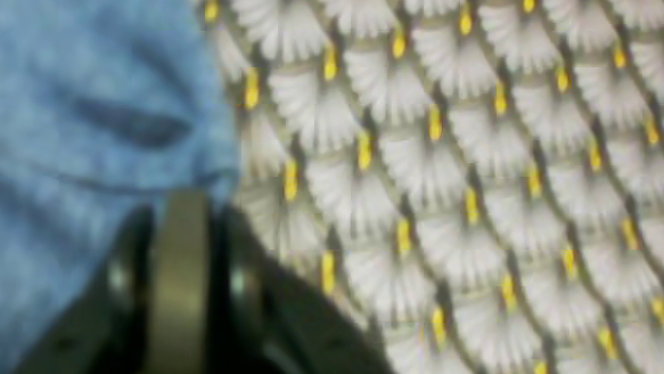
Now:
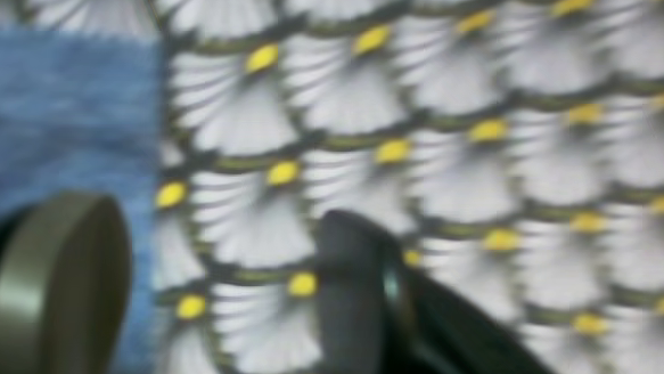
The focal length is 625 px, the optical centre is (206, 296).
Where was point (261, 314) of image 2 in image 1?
out of view
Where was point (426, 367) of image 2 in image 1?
on the gripper
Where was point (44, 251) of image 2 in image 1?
moved
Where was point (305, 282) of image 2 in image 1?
out of view
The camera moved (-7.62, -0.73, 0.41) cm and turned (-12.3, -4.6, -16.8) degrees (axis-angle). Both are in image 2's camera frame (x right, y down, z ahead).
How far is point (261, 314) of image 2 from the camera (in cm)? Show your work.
In image 1: out of view, so can't triangulate
Estimated depth ~ 14.6 cm
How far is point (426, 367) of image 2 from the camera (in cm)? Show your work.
In image 1: it moves with the camera, so can't triangulate
Estimated depth ~ 8.0 cm
